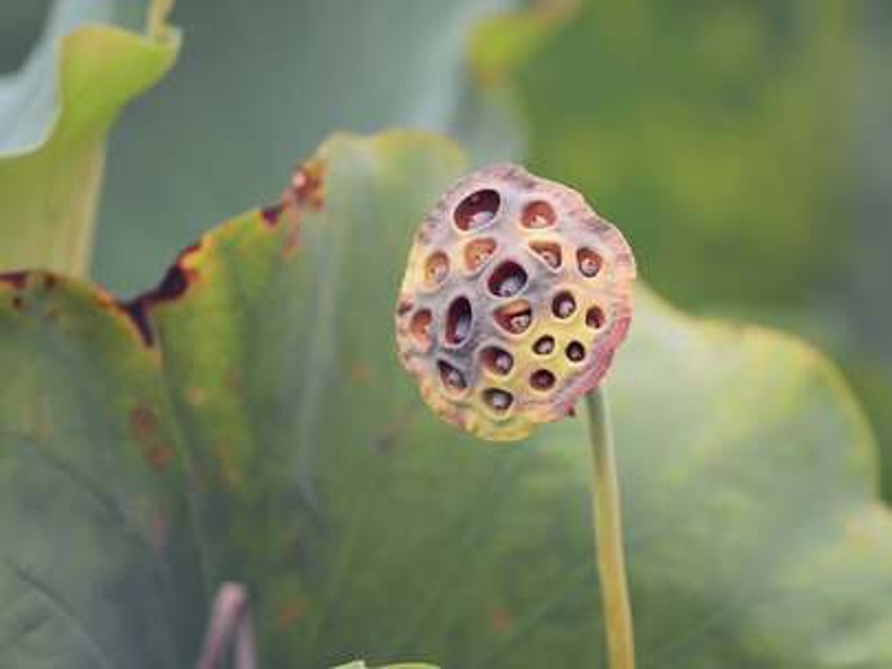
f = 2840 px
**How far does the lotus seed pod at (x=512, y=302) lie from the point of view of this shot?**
Close to 101.4 cm.

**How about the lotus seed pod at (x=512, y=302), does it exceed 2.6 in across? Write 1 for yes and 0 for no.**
1

